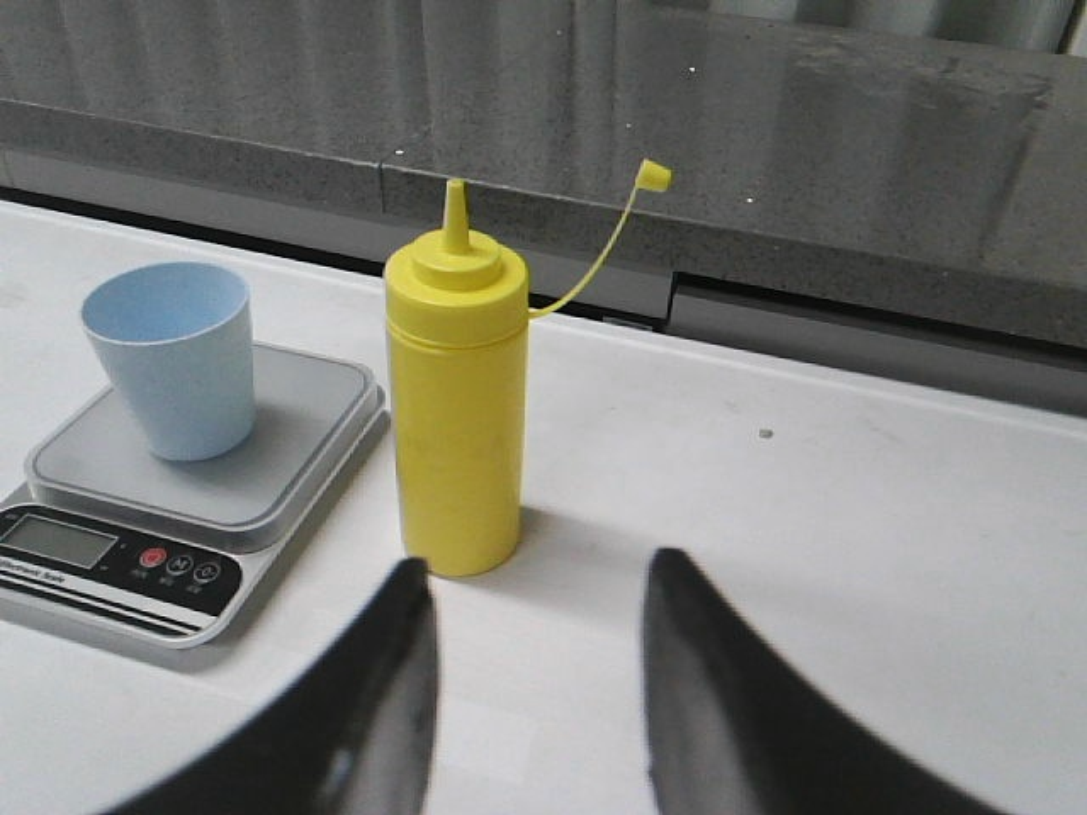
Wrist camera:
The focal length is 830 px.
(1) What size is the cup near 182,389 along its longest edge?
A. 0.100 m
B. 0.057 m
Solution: A
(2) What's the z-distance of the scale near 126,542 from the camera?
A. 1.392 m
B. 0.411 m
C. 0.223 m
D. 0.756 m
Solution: B
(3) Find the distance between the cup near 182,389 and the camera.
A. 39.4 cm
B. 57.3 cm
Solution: A
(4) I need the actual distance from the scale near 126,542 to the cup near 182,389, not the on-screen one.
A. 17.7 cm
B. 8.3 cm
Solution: B
